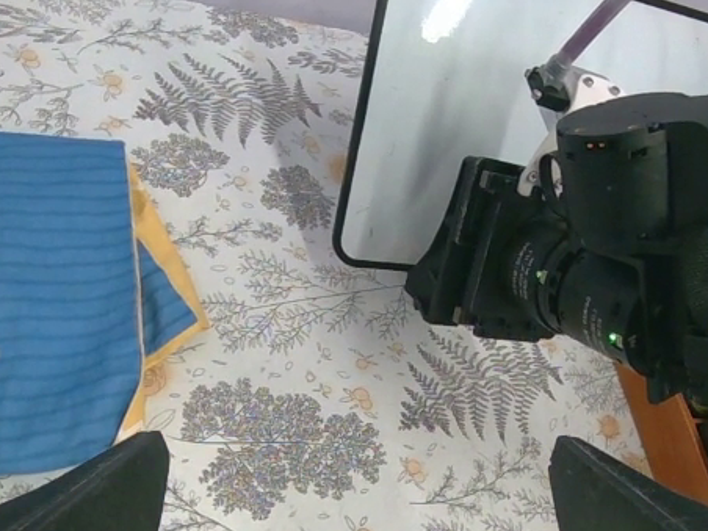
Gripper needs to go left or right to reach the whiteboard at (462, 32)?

right

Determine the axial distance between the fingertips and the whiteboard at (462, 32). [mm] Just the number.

351

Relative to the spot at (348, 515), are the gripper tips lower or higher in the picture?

higher

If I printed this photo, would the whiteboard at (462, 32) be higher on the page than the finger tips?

yes

